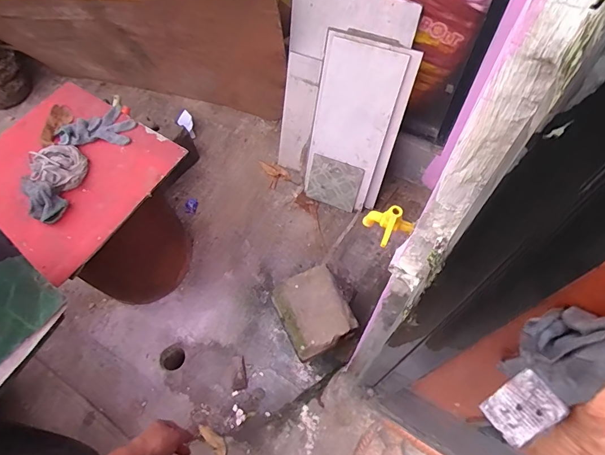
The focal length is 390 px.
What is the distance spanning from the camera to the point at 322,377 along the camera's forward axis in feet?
3.914

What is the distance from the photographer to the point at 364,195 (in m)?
1.376

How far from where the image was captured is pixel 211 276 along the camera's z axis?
4.337ft

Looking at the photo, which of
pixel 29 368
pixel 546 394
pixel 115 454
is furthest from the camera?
pixel 29 368

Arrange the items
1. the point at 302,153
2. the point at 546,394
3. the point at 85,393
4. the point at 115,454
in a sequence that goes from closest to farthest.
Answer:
the point at 546,394, the point at 115,454, the point at 85,393, the point at 302,153

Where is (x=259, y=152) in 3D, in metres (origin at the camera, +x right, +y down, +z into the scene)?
(-0.172, -0.301, 1.539)

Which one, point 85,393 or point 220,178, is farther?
point 220,178

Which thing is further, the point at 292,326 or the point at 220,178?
the point at 220,178

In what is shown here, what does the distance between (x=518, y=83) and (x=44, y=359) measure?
1.365 metres

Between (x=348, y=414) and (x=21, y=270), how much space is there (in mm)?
846

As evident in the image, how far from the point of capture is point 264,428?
44.03 inches

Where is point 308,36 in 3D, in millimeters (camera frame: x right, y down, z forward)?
(17, -597, 1207)

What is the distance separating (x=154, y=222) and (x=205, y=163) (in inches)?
23.26

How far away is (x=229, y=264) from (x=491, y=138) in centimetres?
116.1

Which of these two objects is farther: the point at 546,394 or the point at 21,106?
the point at 21,106

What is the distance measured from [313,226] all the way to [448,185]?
1.106 metres

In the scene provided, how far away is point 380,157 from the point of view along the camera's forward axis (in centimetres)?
128.9

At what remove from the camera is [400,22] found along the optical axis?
107.3 cm

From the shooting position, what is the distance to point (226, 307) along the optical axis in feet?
4.228

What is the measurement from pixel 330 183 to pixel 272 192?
0.228m

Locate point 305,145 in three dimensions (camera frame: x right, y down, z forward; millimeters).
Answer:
(9, -299, 1419)

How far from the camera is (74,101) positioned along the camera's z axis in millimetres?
921

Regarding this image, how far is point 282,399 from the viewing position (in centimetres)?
116.3
